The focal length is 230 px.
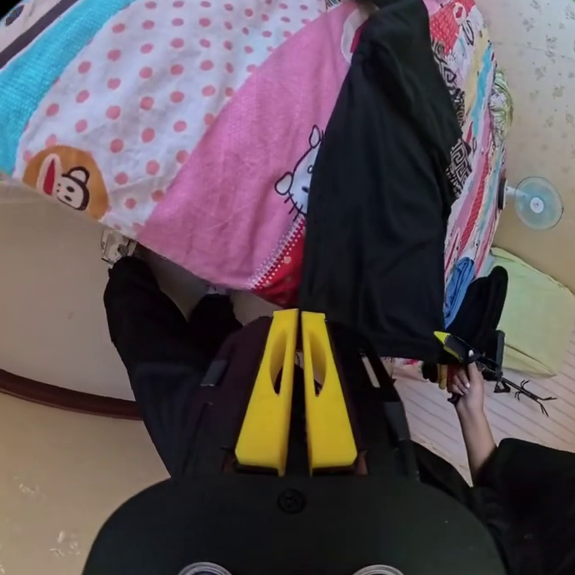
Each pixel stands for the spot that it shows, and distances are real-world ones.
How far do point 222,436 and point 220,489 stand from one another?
1.9cm

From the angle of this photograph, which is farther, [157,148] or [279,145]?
[279,145]

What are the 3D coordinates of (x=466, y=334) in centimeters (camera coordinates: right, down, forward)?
(52.7, 12.5, 56.1)

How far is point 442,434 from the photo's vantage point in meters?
1.737

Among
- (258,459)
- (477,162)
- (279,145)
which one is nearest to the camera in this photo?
(258,459)

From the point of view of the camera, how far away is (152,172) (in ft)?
0.379

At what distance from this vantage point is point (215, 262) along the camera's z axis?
0.175 metres

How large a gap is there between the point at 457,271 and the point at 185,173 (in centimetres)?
75.5

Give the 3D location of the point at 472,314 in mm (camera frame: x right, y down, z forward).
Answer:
(551, 65, 568)

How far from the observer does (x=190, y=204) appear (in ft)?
0.452

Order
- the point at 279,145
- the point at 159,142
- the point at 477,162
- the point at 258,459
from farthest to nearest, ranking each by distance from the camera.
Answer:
the point at 477,162 → the point at 279,145 → the point at 159,142 → the point at 258,459

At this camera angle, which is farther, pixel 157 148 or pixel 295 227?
pixel 295 227

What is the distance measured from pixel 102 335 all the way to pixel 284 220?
686mm

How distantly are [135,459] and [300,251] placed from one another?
73.2 cm

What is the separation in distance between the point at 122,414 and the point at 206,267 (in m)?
0.761

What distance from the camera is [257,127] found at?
13.7 centimetres

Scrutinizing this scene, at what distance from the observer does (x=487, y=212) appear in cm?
80.8

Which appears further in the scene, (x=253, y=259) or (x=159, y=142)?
(x=253, y=259)

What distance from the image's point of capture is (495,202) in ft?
3.026

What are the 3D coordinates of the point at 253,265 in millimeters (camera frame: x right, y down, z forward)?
(-27, -18, 190)

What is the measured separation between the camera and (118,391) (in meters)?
0.627

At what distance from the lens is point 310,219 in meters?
0.183

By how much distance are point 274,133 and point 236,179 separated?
0.044 metres
